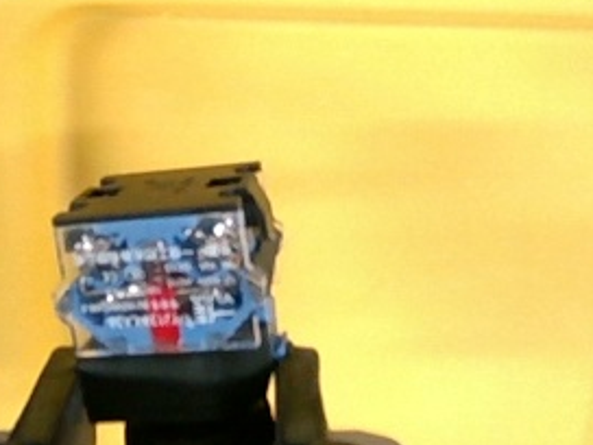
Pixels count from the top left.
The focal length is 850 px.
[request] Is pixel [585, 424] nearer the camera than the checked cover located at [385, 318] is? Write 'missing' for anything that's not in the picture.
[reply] missing
[request] Point to the dark-bodied switch, then give the depth in millimetres. Write 'missing' for anything that's not in the picture.
[reply] [166, 291], 141mm
[request] depth of pixel [546, 230]
I need it in millimetres. Answer in a sentence.
[reply] Judging by eye, pixel [546, 230] is 296mm from the camera.
